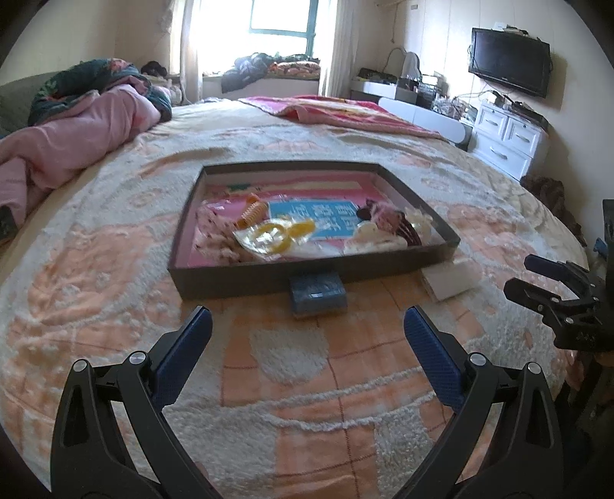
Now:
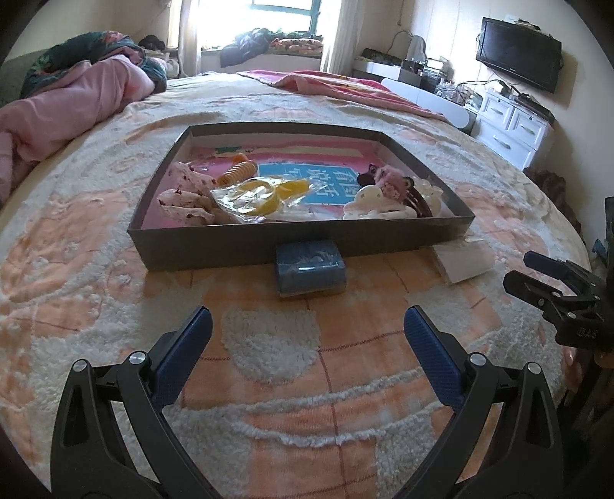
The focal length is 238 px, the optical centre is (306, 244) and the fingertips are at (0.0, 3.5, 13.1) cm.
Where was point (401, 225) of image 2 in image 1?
[393, 254]
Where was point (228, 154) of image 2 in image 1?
[240, 192]
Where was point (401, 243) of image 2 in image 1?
[395, 268]
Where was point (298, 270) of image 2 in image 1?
[308, 296]
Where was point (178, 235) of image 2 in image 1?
[210, 272]
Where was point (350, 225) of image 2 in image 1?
[350, 259]
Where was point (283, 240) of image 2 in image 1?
[296, 273]
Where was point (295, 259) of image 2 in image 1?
[306, 287]
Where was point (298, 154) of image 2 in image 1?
[303, 190]
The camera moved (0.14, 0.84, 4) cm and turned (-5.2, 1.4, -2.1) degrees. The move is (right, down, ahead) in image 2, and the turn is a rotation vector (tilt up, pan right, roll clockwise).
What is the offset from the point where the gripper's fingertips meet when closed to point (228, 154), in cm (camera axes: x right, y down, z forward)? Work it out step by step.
Match in image 1: (240, 192)
Lens distortion: too large to triangulate
Depth by eye ≈ 28.9 cm
Right of the camera ≈ -10.4 cm
Down from the camera ≈ -12.1 cm
Offset = (right, down, depth) - fingertips = (-10.4, -12.1, 28.9) - (0.0, 3.5, 13.1) = (-10.4, -15.6, 15.8) cm
Between the fingers? no
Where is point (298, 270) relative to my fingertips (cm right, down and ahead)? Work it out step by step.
Match in image 1: (308, 296)
Lens distortion: small
Corrected for the turn = (308, 296) rotated by (5.2, -1.4, 2.1) degrees = (301, 274)
Parallax in y = 274 - 270 = 4 px, too small to triangulate
Depth by eye ≈ 13.8 cm
Right of the camera = (x - centre x) × depth / focal length = (298 - 306) × 13.8 / 238 = -0.5 cm
Down from the camera = (y - centre y) × depth / focal length = (270 - 244) × 13.8 / 238 = 1.5 cm
Offset = (right, down, depth) - fingertips = (-0.5, 1.5, 13.8) - (0.0, 3.5, 13.1) = (-0.5, -2.0, 0.7) cm
Between the fingers? maybe
